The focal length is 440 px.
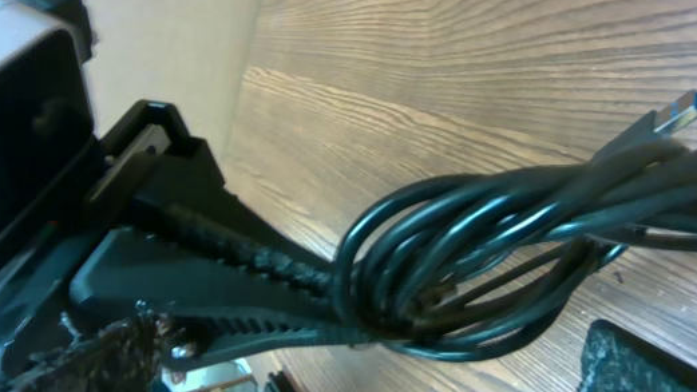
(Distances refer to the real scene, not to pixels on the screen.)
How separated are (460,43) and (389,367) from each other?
0.306 meters

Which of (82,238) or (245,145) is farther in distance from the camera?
(245,145)

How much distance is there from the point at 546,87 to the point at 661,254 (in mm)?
137

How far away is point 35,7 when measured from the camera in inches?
3.56

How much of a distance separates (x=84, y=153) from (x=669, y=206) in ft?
0.508

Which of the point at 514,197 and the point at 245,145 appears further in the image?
the point at 245,145

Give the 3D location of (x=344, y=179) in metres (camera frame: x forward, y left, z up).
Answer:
(0.508, 0.004, 0.019)

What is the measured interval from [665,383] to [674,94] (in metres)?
0.238

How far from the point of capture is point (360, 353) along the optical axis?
450 mm

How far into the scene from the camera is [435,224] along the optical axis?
0.355 ft

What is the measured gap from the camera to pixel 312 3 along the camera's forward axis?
2.066ft

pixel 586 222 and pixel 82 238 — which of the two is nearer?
pixel 586 222

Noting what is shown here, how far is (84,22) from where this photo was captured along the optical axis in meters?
0.104

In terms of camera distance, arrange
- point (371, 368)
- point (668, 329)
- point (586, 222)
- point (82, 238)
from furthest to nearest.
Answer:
point (371, 368), point (668, 329), point (82, 238), point (586, 222)

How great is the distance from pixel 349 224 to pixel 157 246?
369mm

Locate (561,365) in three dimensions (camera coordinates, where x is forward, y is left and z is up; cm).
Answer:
(27.8, -13.9, -11.1)

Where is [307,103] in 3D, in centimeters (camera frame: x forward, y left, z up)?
(60.5, 5.7, 12.8)

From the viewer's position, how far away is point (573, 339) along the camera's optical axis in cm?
27.4

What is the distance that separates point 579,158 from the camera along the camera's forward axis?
28.2 cm

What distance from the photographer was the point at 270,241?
0.440 feet

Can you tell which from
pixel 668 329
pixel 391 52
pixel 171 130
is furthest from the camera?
pixel 391 52

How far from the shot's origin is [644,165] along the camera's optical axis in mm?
96

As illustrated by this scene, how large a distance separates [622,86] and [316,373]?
0.429 m
